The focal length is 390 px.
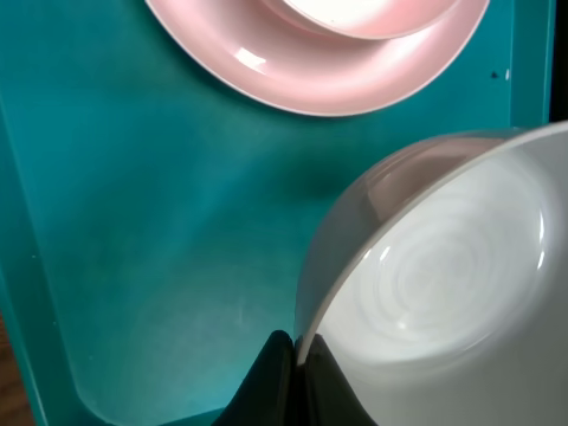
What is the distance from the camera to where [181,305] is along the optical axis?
207 mm

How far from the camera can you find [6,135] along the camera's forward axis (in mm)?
172

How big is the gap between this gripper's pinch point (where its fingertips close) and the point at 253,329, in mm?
131

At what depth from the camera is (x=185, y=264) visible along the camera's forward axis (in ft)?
0.67

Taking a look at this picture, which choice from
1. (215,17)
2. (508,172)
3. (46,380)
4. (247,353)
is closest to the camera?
(508,172)

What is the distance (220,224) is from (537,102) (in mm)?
201

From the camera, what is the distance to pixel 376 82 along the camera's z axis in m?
0.19

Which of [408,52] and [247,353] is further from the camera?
[247,353]

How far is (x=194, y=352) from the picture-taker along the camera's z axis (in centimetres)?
21.5

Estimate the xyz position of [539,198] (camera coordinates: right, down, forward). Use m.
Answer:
(0.083, -0.005, 0.121)

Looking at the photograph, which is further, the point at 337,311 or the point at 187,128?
the point at 187,128

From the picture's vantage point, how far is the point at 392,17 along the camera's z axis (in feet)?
0.62

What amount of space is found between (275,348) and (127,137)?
0.14m

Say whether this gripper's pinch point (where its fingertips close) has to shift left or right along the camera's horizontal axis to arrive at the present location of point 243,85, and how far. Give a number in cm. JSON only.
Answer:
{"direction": "left", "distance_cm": 2.0}

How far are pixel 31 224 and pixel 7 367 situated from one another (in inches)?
2.98

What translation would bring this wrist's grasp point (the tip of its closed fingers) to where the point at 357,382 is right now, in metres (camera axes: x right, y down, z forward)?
(0.023, 0.024, 0.036)

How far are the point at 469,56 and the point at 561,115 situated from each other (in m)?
0.07

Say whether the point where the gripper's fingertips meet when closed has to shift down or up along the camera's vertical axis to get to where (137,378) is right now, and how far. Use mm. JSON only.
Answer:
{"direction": "down", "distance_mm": 56}

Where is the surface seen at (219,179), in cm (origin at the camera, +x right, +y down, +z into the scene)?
(-3.3, -1.7, 19.8)

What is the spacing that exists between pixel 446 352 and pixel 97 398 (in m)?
0.18

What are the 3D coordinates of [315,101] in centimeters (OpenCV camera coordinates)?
(1.5, -5.3, 18.2)

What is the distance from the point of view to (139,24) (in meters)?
0.18

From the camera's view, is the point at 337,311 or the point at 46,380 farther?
the point at 46,380

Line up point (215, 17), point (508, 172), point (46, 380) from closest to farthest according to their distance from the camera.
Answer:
point (508, 172), point (215, 17), point (46, 380)

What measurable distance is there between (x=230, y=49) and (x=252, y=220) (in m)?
0.09

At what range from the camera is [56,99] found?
0.571ft

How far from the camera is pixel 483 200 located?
0.12 meters
